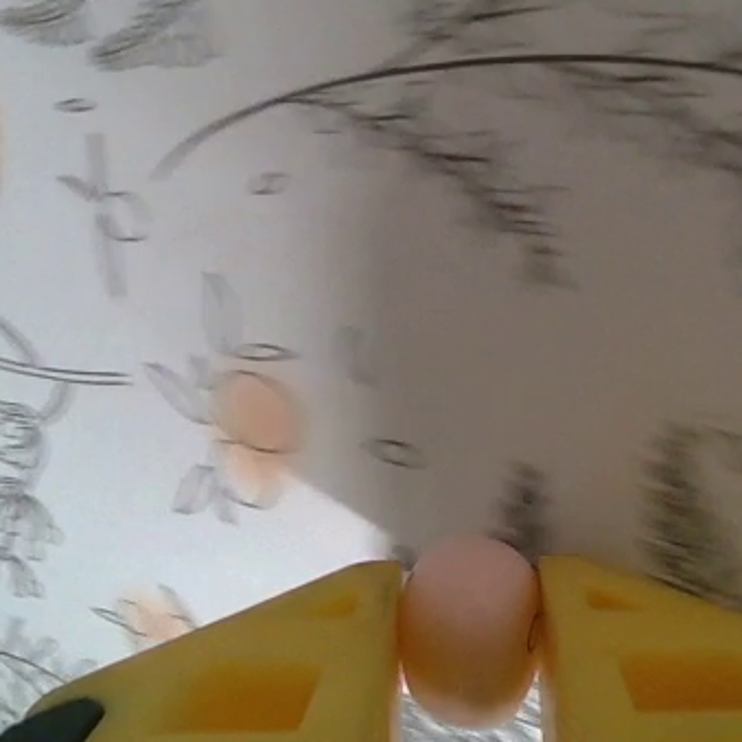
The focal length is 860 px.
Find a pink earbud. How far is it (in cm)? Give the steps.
Location: (469, 613)
Edges: (470, 535), (470, 727)
Size in the image = 727 − 535 = 192 px
Real size ≈ 1.9 cm
Distance from the camera = focal length × real size / size in the image = 860 × 1.9 / 192 = 8.5 cm
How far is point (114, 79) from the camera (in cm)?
10.4
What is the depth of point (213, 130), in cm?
10.0
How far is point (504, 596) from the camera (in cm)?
8.4
